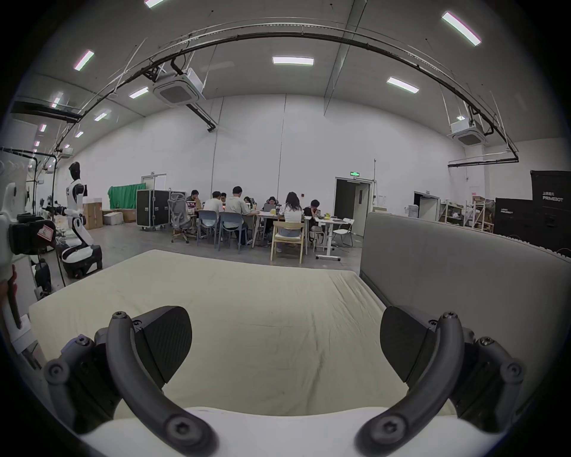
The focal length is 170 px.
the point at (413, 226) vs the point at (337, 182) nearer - the point at (413, 226)
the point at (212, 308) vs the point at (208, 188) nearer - the point at (212, 308)
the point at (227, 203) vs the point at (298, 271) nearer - the point at (298, 271)
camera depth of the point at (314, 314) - 2.5 ft
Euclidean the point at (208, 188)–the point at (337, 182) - 17.0 ft
